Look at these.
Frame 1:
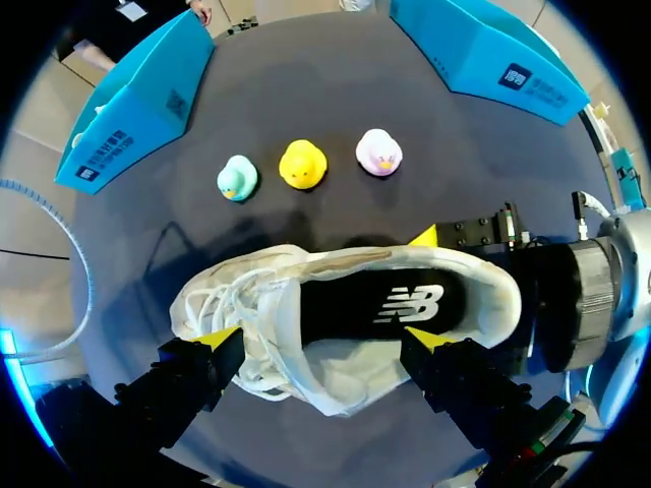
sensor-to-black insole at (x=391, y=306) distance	6.5 inches
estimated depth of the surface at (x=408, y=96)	8.6 inches
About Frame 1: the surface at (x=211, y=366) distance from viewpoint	2.7 inches
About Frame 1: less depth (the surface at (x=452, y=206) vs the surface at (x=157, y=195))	the surface at (x=452, y=206)
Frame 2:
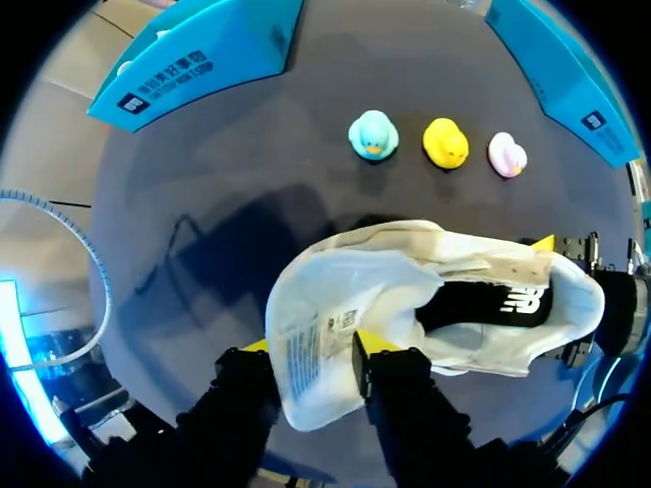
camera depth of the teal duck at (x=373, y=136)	6.2 inches
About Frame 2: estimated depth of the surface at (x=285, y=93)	8.2 inches
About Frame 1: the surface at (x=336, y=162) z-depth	8.6 inches
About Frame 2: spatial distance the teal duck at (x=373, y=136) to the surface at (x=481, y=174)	5.1 inches
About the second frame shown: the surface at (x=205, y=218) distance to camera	8.9 inches
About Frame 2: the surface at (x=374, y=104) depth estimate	7.5 inches
